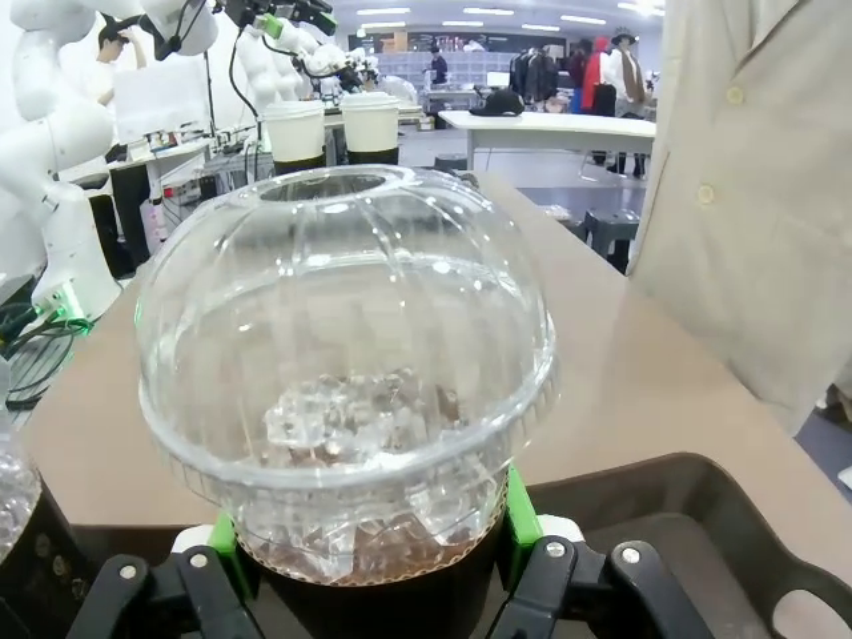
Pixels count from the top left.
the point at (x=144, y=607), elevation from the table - 5.0 inches
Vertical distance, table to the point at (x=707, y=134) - 6.8 inches
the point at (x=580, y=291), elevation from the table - 0.0 inches
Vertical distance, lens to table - 8.3 inches
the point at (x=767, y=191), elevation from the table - 5.4 inches
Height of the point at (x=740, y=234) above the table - 3.5 inches
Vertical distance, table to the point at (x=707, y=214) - 3.8 inches
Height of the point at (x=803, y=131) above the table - 7.8 inches
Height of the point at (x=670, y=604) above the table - 5.1 inches
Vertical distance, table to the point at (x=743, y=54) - 10.1 inches
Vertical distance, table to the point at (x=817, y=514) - 0.0 inches
